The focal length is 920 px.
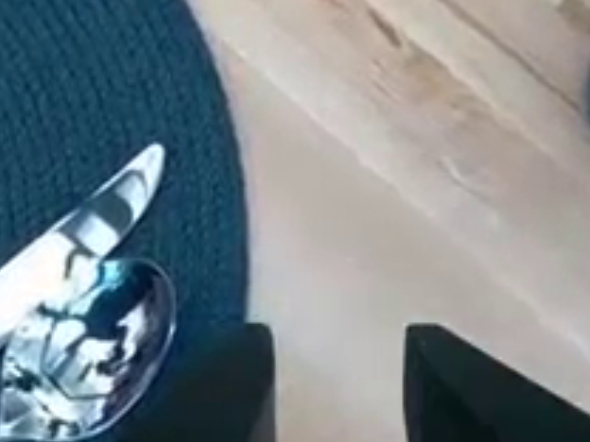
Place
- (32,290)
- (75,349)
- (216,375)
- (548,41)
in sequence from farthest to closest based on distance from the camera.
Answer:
1. (548,41)
2. (32,290)
3. (75,349)
4. (216,375)

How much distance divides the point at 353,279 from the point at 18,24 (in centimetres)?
14.1

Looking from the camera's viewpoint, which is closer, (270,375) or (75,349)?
(270,375)

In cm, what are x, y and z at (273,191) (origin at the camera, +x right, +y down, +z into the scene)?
(-0.7, -1.0, 30.0)

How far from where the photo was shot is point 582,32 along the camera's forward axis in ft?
1.050

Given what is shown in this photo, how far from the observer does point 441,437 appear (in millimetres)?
90

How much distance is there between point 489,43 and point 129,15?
0.403 ft

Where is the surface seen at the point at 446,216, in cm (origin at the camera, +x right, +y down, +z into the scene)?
(4.9, -0.1, 30.2)

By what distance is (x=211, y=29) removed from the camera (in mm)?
312

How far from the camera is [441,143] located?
1.009 feet

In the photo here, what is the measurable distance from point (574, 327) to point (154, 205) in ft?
0.457

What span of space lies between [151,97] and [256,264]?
66 millimetres

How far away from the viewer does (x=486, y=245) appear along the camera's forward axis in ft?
0.986

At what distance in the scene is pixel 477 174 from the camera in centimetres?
30.6

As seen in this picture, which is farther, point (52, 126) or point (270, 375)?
point (52, 126)

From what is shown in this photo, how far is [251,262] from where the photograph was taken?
0.966 feet

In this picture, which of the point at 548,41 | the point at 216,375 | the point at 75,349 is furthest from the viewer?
the point at 548,41

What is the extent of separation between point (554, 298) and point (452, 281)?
3.3cm

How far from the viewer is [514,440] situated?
0.076 m

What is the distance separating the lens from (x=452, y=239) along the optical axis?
0.300 metres

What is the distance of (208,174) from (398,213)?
0.063 m

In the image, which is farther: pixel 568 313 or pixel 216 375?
pixel 568 313

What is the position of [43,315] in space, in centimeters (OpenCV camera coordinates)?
(-6.9, 2.6, 24.9)
